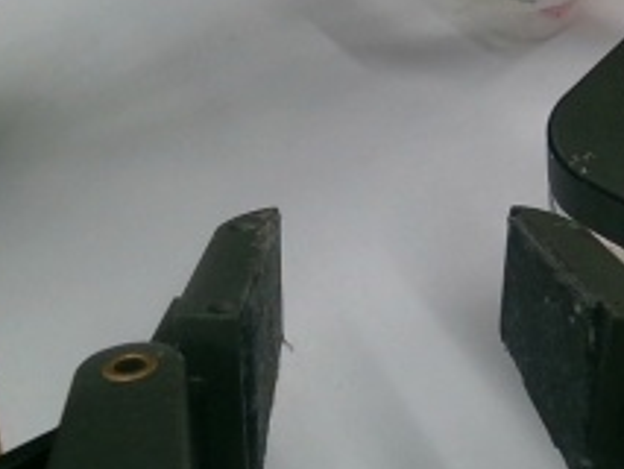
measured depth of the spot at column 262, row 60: 31.1 centimeters.
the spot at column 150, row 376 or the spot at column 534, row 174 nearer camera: The spot at column 150, row 376.
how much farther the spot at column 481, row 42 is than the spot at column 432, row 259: 5.8 centimeters.
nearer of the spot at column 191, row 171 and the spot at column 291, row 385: The spot at column 291, row 385.
